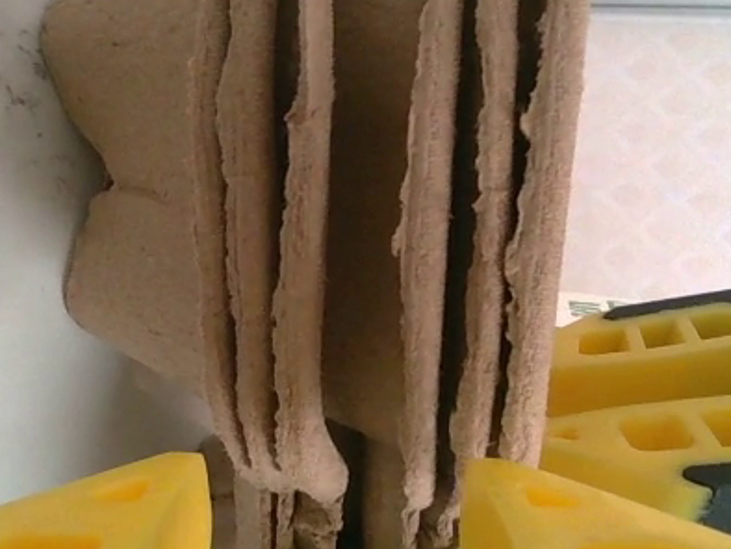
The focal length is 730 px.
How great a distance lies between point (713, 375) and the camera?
148 mm

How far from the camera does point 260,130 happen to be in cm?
8.7

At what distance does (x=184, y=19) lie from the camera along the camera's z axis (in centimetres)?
9.6

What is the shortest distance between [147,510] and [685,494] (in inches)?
3.17

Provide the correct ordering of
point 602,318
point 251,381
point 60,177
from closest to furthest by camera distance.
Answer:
1. point 251,381
2. point 60,177
3. point 602,318

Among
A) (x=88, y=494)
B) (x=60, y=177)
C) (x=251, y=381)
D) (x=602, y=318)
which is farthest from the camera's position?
(x=602, y=318)

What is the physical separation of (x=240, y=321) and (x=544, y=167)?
0.142ft

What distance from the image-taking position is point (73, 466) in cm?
13.7

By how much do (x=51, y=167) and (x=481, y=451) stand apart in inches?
3.29

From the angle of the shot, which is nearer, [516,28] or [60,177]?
[516,28]

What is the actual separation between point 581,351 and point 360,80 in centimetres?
9.9

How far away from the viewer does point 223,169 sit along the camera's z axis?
0.090 m

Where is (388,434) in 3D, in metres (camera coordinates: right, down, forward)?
(0.003, 0.022, 0.101)

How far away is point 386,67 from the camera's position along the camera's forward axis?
8.4 cm

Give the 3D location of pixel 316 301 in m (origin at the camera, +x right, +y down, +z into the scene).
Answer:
(-0.006, 0.003, 0.092)

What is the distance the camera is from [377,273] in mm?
92

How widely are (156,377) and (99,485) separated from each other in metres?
0.086

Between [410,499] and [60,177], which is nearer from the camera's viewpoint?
[410,499]

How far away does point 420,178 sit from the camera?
0.082 metres

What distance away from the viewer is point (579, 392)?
0.151 metres

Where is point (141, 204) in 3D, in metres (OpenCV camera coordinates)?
(-0.036, -0.011, 0.114)

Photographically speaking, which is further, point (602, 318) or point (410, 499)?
point (602, 318)
